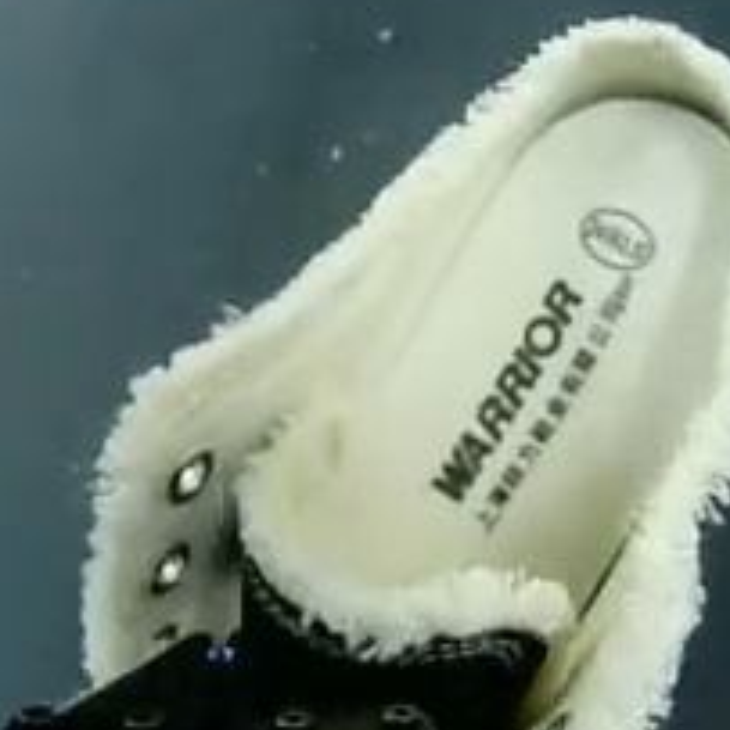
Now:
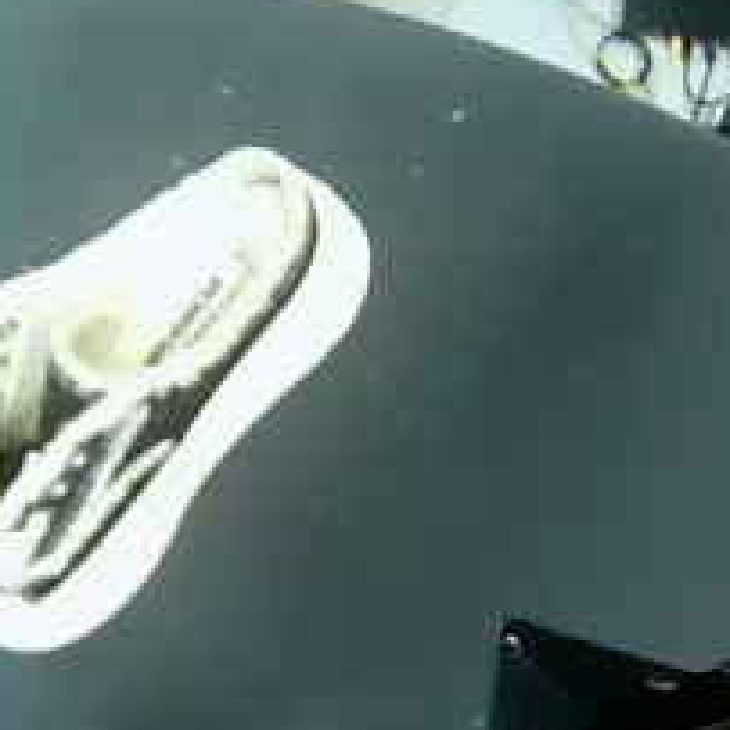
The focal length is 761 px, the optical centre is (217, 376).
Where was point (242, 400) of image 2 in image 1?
[662, 505]
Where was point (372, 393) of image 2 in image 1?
out of view
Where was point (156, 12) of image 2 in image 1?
out of view
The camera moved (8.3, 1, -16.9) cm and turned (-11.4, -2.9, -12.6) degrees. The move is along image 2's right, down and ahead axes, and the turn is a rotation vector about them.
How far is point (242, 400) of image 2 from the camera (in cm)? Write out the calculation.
Same point in image 1: (662, 505)
Lens distortion: too large to triangulate
Depth ≈ 30.4 cm
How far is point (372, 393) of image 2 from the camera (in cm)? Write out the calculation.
Same point in image 1: out of view, so can't triangulate
Depth ≈ 28.6 cm
